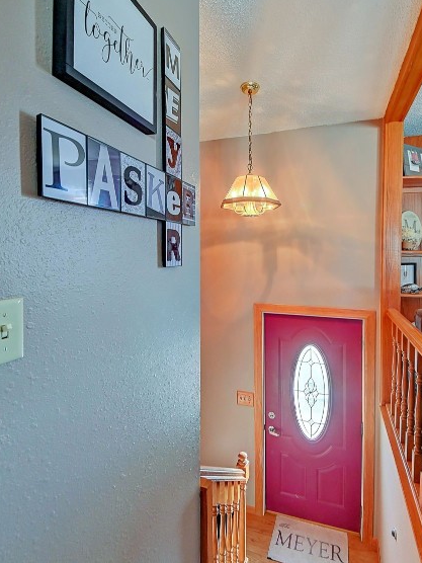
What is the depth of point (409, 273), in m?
2.97
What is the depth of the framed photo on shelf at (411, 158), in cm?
278.9
